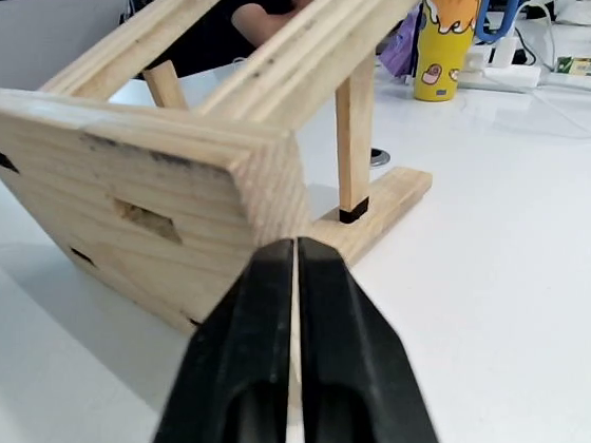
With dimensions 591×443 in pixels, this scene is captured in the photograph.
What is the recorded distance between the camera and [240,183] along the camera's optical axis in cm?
8.2

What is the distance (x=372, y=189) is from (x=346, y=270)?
23.6cm

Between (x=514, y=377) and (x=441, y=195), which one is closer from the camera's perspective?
(x=514, y=377)

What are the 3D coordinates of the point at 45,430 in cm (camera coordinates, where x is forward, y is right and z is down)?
(16.1, -13.4, 11.3)

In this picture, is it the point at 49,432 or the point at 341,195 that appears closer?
the point at 49,432

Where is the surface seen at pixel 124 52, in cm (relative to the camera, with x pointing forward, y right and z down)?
(20.7, -11.0, -10.8)

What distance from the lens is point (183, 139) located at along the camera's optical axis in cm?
9.1

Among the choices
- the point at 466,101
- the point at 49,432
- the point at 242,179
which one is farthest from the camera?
the point at 466,101

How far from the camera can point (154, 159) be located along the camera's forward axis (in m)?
0.092

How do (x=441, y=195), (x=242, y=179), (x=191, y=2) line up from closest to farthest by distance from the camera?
(x=242, y=179) < (x=191, y=2) < (x=441, y=195)

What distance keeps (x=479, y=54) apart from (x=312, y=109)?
0.604 metres

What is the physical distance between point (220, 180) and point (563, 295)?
24.3 cm

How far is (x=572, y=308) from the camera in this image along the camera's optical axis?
0.206m

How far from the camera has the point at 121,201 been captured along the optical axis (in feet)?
0.429

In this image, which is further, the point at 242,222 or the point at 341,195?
the point at 341,195

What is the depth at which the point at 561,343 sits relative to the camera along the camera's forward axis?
186 mm

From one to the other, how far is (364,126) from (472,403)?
6.82 inches

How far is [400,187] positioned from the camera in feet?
0.988

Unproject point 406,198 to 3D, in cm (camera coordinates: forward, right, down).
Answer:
(28.7, 9.8, -2.0)

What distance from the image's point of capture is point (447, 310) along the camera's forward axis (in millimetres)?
210

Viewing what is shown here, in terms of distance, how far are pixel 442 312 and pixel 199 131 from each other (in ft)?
0.620

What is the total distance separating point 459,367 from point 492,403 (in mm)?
22

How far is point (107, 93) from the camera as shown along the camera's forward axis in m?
0.204
